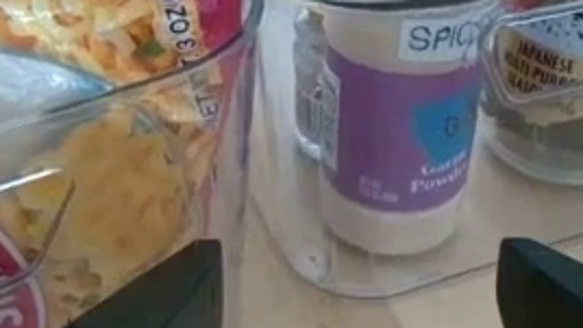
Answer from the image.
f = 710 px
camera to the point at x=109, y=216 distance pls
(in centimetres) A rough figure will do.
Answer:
13
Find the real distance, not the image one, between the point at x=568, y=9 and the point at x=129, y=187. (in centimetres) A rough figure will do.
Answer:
14
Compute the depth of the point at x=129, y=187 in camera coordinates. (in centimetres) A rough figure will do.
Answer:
13
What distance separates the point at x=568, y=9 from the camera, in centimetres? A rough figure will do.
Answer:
20
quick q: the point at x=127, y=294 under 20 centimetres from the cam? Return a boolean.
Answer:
True
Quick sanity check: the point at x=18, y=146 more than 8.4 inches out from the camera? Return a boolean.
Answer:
False
